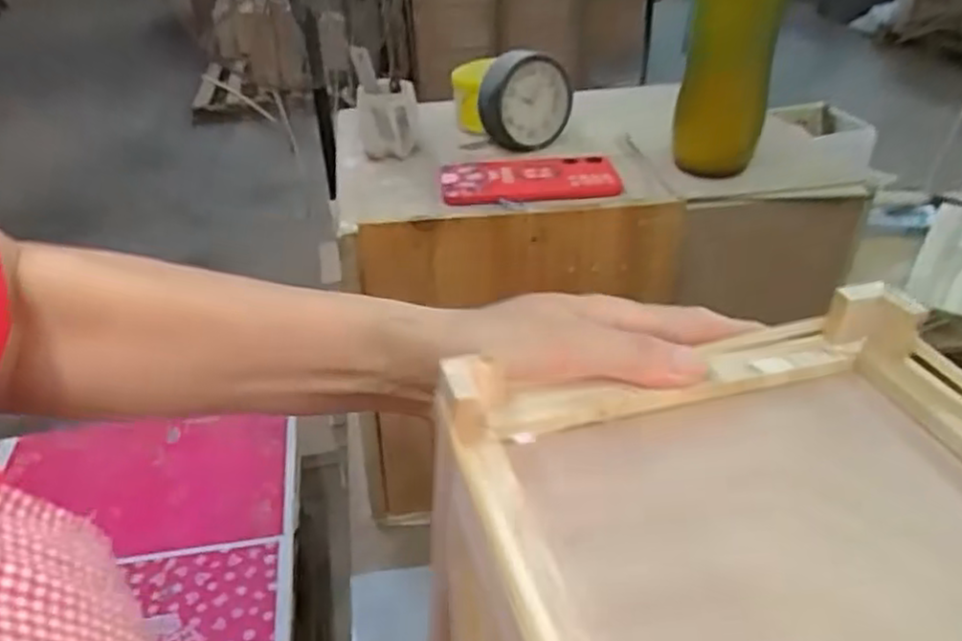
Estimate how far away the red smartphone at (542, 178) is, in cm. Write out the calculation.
Opposite edges: (440, 186), (619, 176)
Real size across the line of sight ~ 16.8 cm
Apparent size = sqrt((619 - 440)**2 + (186 - 176)**2) = 179 px
Focal length ~ 720 px
Distance from the camera = focal length * real size / apparent size = 720 * 16.8 / 179 = 67.6 cm
